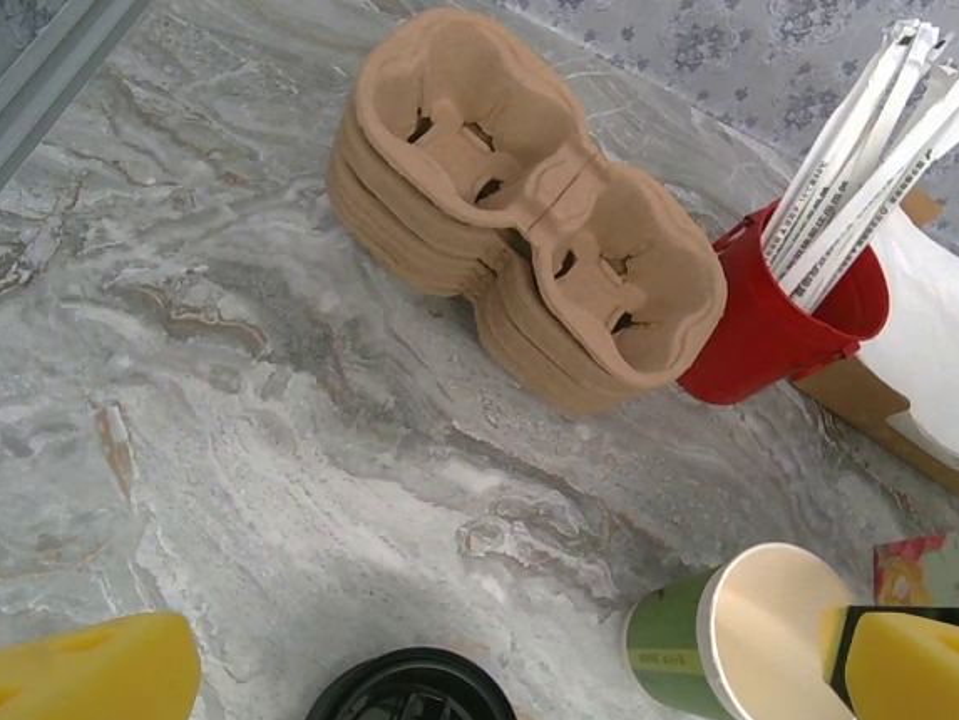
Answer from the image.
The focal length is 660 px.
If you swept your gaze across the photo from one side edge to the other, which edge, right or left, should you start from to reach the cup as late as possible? left
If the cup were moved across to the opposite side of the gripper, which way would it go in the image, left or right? left
